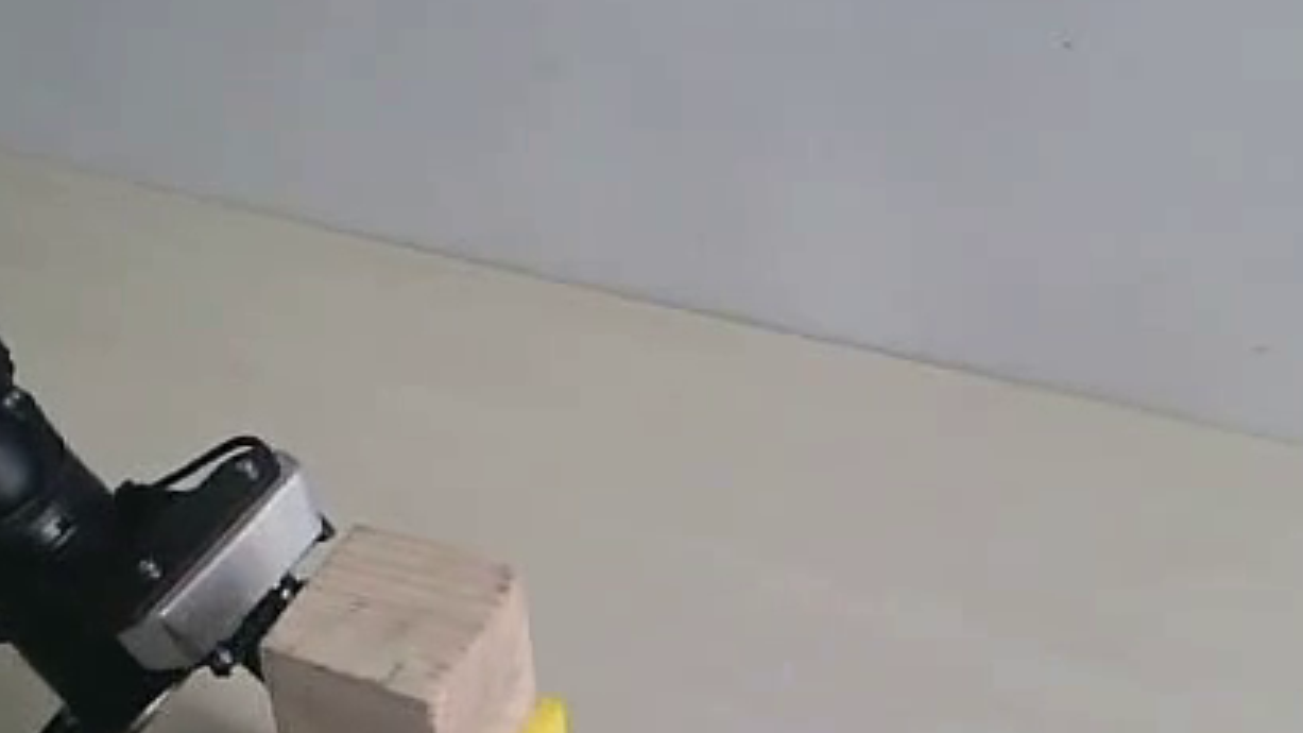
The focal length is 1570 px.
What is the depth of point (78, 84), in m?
0.90
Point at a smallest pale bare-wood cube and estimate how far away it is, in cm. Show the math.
Pixel: (403, 651)
Edges: (264, 642), (533, 696)
Span in the image = √((533 - 264)² + (696 - 642)²) = 274 px
True span ≈ 7.0 cm
Depth = focal length · true span / span in the image = 1570 · 7.0 / 274 = 40.1 cm
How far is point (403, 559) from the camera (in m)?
0.40
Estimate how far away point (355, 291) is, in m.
0.83
